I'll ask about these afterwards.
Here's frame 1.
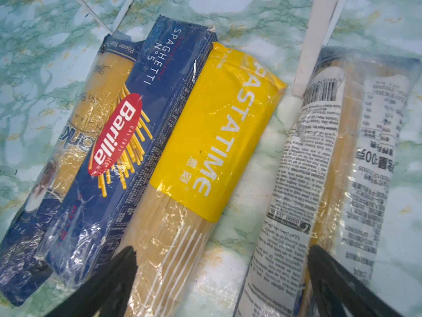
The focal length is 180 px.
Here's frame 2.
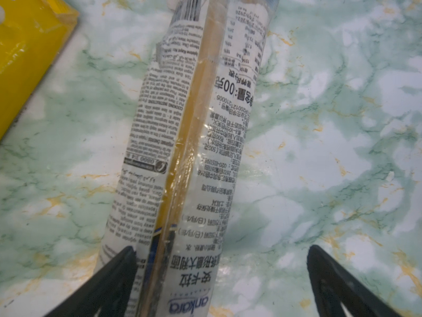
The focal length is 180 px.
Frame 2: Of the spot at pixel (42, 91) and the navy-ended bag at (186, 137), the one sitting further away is the spot at pixel (42, 91).
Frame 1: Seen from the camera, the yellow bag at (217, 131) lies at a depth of 16 cm.
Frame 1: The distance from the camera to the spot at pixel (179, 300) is 15 cm.
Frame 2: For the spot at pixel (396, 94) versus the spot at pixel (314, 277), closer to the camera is the spot at pixel (314, 277).
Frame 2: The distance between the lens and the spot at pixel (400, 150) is 16 cm.
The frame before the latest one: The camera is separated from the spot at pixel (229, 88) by 17 cm.
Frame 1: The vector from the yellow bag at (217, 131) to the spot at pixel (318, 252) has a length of 11 cm.
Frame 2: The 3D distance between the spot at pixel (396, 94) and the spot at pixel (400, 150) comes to 5 cm.
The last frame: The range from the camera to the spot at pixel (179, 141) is 11 cm.
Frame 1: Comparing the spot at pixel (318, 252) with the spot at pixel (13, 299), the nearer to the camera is the spot at pixel (318, 252).
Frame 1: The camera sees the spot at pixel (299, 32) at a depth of 19 cm.
